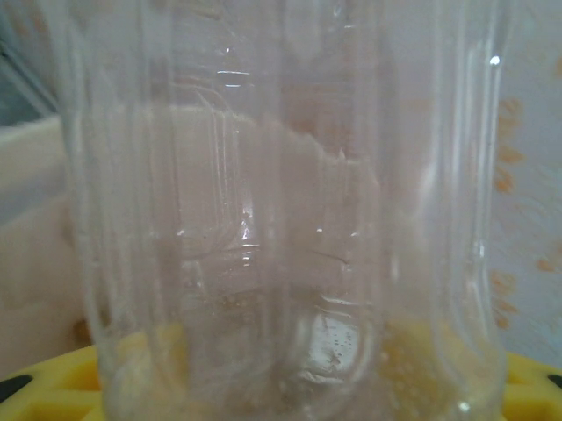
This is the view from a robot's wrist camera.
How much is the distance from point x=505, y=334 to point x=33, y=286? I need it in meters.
The distance is about 0.285 m.

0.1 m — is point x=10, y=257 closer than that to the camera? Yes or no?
no

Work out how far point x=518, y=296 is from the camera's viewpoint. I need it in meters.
I'd say 0.184 m.

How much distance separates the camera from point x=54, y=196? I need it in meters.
Around 0.167 m.

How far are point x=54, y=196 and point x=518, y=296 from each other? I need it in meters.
I'd say 0.247 m.

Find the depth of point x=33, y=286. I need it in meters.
0.204 m from the camera.

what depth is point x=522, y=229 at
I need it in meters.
Looks like 0.162 m.

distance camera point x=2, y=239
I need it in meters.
Depth: 0.159 m.

